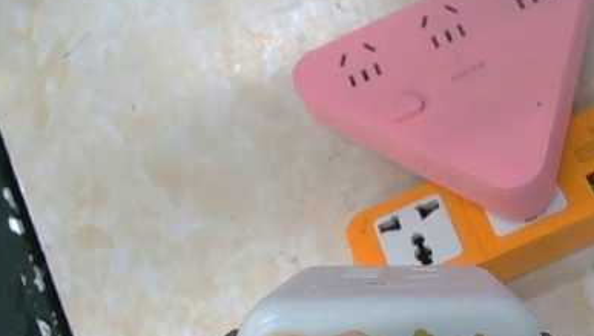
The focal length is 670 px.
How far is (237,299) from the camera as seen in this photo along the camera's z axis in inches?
13.91

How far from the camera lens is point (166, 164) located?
37.6 cm

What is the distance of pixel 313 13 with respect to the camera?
1.200 feet

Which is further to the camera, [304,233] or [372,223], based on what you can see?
[304,233]

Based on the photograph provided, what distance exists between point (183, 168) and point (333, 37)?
0.347ft

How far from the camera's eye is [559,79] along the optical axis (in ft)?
0.880

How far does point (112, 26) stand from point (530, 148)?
24.6 centimetres

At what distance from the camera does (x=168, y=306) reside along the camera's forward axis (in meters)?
0.364

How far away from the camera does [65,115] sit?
0.397 m

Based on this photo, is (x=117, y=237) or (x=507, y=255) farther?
(x=117, y=237)

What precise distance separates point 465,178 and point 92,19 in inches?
9.34

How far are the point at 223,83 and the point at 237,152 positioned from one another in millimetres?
38

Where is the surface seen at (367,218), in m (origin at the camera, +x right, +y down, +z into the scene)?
(0.033, 0.024, 0.311)

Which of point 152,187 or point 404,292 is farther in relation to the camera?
point 152,187

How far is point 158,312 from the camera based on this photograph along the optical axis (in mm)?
365

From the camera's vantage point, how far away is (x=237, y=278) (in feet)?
1.166

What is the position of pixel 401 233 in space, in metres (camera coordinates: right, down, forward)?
(0.048, 0.030, 0.299)

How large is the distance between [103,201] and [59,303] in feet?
0.200

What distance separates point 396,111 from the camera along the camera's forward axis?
29.1 cm

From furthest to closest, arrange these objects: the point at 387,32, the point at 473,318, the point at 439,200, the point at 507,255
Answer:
the point at 387,32 > the point at 439,200 > the point at 507,255 > the point at 473,318

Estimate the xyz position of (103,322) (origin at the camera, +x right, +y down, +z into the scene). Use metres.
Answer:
(-0.103, 0.084, 0.372)

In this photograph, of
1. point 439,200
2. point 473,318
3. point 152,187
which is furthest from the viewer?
point 152,187

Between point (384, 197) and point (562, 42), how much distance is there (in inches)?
4.56
